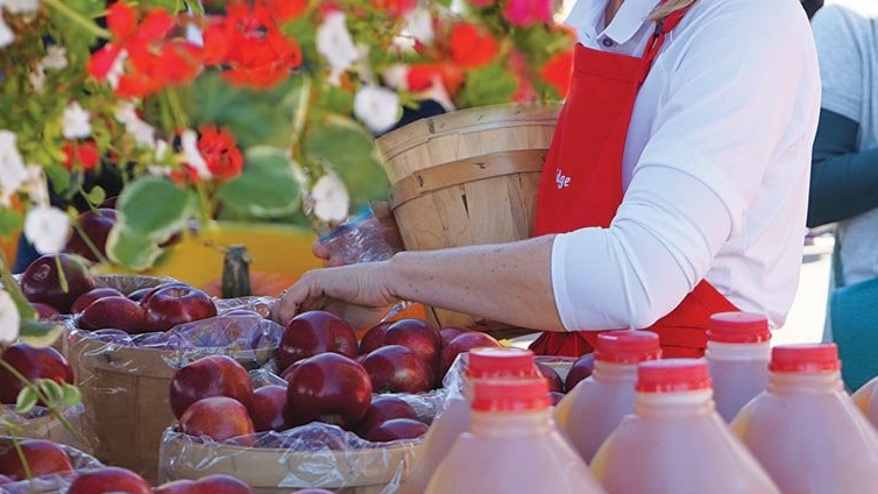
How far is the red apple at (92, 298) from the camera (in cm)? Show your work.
Edges: (69, 311), (118, 289)
Actual span ≈ 8.0 cm
Span in the image = √((118 − 69)² + (311 − 289)²) = 54 px
Focal length ≈ 1460 px
Distance = focal length × actual span ÷ span in the image = 1460 × 8.0 ÷ 54 = 216.3 cm
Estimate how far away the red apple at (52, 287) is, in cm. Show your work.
Edges: (75, 259), (33, 303)
Actual span ≈ 9.6 cm
Span in the image = √((75 − 33)² + (303 − 259)²) = 61 px
Distance = focal length × actual span ÷ span in the image = 1460 × 9.6 ÷ 61 = 229.8 cm
